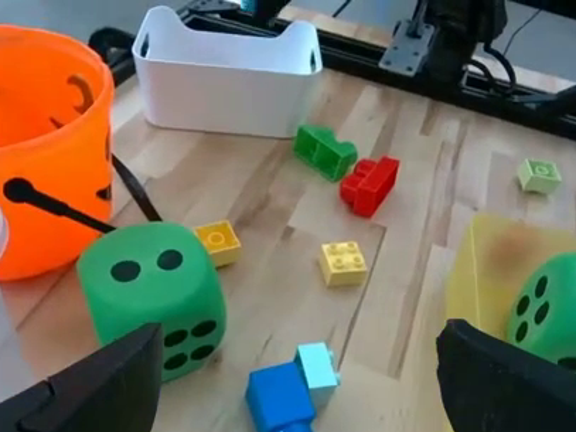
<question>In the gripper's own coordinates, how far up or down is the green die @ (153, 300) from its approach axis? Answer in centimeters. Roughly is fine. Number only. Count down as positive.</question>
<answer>6</answer>
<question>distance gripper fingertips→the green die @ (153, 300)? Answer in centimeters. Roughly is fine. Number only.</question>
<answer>17</answer>
